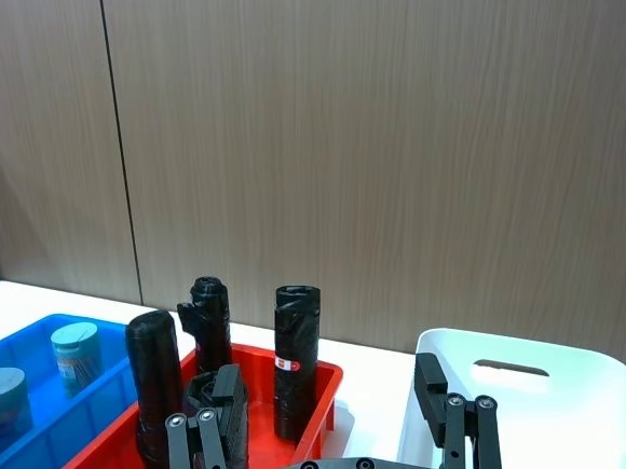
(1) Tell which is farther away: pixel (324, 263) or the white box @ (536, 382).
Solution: Probably pixel (324, 263).
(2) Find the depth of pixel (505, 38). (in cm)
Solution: The camera is 46.6 cm from pixel (505, 38).
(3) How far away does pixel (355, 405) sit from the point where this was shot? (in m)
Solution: Roughly 0.509 m.
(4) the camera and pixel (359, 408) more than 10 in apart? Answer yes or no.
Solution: Yes.
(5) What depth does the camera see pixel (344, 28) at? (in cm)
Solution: The depth is 51.6 cm.
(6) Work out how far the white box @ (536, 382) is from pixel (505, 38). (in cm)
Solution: Around 37.4 cm, point to point.
